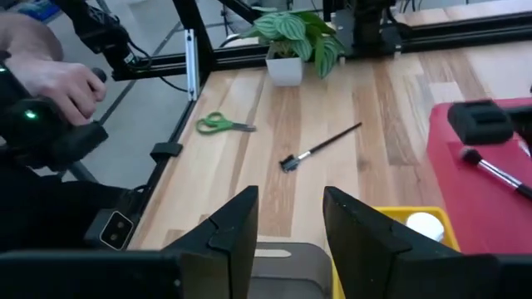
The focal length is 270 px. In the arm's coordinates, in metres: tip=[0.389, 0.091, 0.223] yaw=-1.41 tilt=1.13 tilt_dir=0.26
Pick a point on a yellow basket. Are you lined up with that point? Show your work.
Yellow basket: pixel (397, 213)
Going straight down, the gripper lands: below the image
Offset right in the image: about 0.092 m
Offset up in the image: about 0.086 m
Image right, in the arm's axes = (cos(yaw), sin(yaw)) = (cos(-1.41), sin(-1.41)) = (0.160, -0.987)
Image up, in the arm's axes = (-sin(yaw), cos(yaw)) = (0.987, 0.160)
Move = offset right * image right + offset up * image up = 0.092 * (0.160, -0.987) + 0.086 * (0.987, 0.160) = (0.100, -0.077) m
New position = tip + move = (0.389, 0.091) + (0.100, -0.077) = (0.489, 0.014) m
Distance to move = sqrt(0.100^2 + (-0.077)^2) = 0.126 m
Lined up (within 0.02 m)? 0.126 >= 0.02, so no
